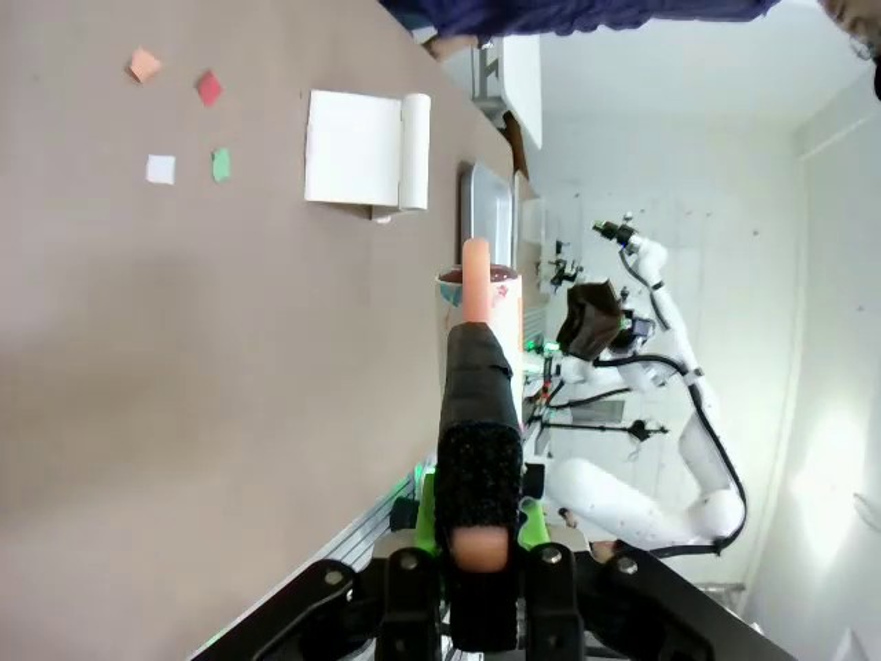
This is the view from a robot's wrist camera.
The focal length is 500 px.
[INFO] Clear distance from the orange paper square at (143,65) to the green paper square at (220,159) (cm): 7.6
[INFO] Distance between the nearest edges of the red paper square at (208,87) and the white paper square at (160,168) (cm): 5.2
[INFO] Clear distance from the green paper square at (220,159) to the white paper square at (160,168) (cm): 3.9
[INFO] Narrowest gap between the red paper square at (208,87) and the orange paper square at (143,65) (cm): 4.2
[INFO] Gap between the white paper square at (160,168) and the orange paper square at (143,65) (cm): 4.7
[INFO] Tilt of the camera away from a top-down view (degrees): 71
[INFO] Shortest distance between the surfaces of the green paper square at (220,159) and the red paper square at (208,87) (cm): 3.5
